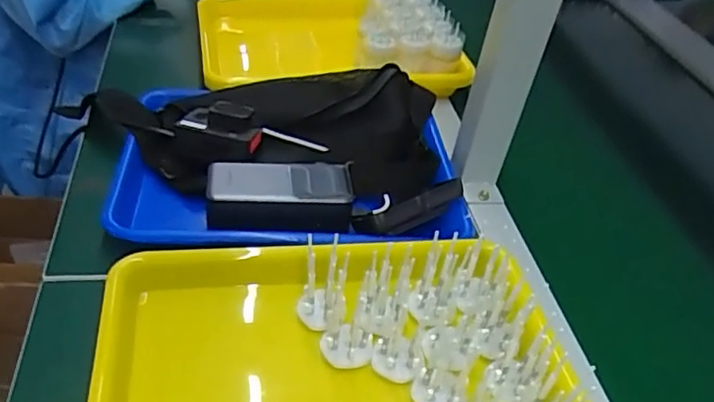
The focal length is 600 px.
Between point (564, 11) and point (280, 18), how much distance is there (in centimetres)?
66.2

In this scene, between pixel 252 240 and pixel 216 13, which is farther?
pixel 216 13

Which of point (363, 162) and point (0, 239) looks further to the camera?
point (0, 239)

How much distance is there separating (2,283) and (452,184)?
2.211 feet

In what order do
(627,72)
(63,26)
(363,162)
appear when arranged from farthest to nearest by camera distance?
(627,72) → (63,26) → (363,162)

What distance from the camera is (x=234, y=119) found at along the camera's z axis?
23.10 inches

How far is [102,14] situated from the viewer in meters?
0.869

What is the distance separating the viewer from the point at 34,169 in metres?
1.015

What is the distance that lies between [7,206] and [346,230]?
0.717m

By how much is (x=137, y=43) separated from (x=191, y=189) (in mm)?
328

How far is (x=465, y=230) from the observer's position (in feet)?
1.847

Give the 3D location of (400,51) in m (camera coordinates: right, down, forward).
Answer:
(0.048, -0.177, 0.746)

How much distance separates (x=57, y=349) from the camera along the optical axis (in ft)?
1.514

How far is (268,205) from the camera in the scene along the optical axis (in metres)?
0.517

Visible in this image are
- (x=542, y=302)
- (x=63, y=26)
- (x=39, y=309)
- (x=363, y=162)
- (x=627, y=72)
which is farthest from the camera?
(x=627, y=72)

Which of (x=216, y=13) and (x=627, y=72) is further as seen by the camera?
(x=627, y=72)

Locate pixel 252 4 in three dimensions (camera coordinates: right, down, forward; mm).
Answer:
(-153, -276, 861)

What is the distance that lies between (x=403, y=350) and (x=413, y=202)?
0.495 feet

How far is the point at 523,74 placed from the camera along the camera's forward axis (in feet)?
1.902

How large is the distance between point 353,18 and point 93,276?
571 millimetres

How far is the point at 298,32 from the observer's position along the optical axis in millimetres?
896

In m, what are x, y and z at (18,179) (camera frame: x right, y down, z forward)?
(-0.607, -0.038, 1.020)

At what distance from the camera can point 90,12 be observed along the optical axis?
0.834 metres
